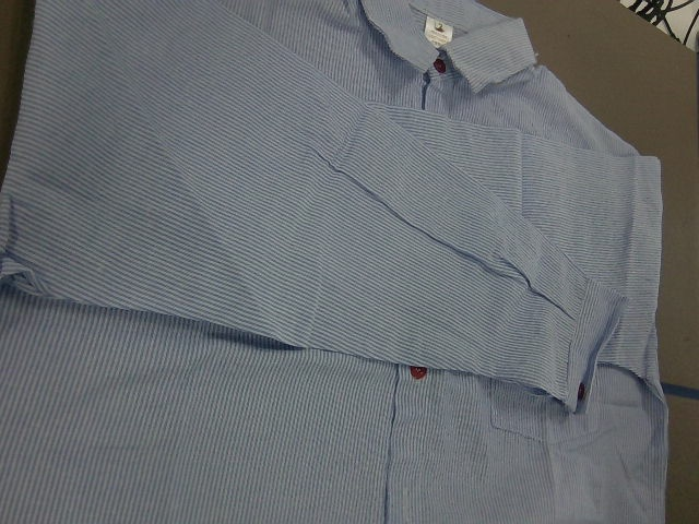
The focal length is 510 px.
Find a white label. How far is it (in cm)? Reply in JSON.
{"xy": [440, 33], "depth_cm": 41.9}
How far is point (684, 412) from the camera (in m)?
0.484
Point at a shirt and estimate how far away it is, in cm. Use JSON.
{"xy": [246, 235], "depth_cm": 31.1}
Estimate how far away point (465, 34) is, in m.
0.431
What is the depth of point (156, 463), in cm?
27.1
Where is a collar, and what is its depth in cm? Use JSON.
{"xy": [494, 49], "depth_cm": 42.7}
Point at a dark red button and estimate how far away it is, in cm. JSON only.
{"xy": [418, 373], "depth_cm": 35.2}
